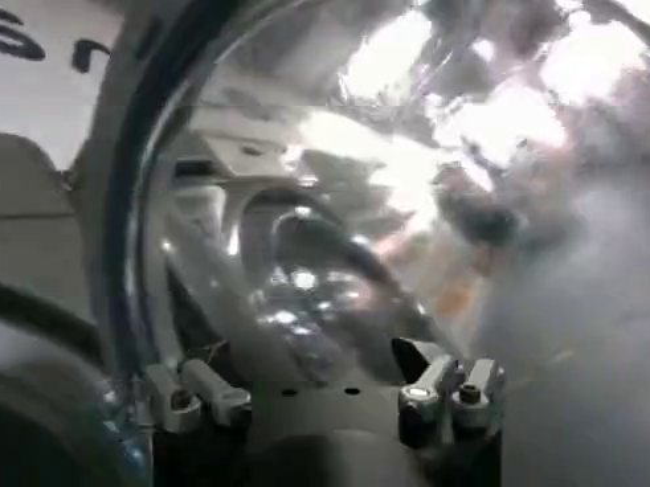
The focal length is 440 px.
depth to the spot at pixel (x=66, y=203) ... 47.5 centimetres
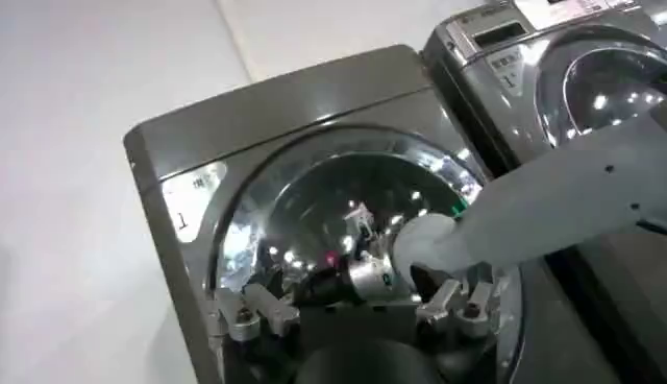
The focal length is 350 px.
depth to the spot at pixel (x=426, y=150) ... 68.3 centimetres
